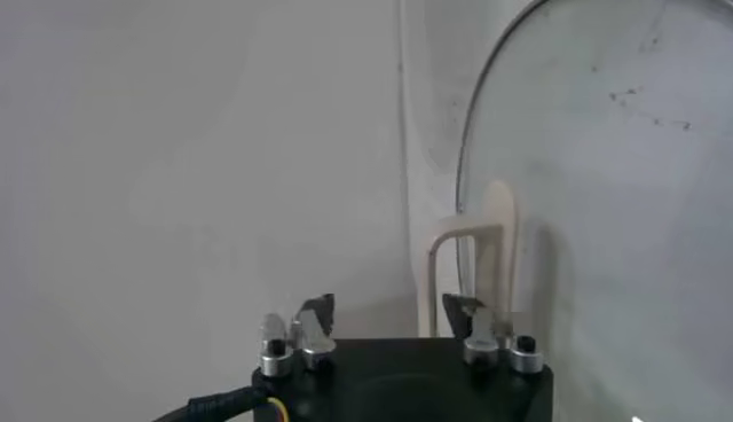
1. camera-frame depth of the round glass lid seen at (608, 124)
5.9 in
